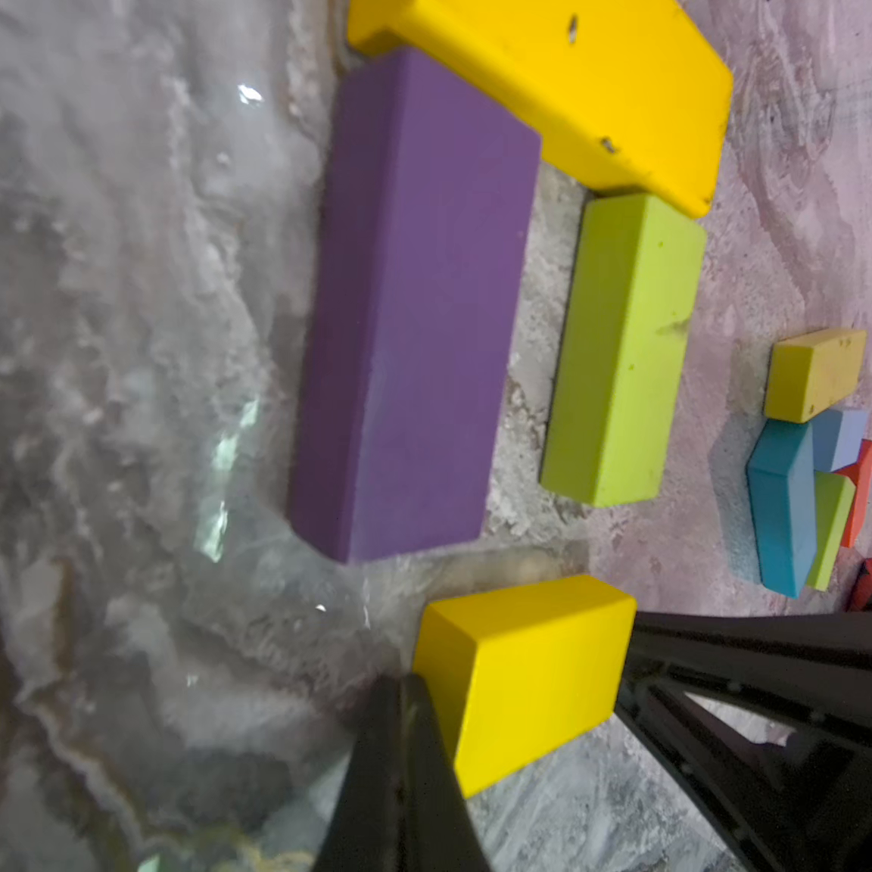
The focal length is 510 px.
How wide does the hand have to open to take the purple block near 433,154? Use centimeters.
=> Close to 3.0 cm.
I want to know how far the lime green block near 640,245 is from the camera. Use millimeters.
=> 101 mm, roughly.
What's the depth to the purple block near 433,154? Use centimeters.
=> The depth is 6.4 cm.
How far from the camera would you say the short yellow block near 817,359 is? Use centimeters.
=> Its depth is about 20.0 cm.
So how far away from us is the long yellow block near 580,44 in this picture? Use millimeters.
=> 78 mm.
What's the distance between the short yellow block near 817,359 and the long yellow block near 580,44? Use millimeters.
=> Straight line: 185 mm.
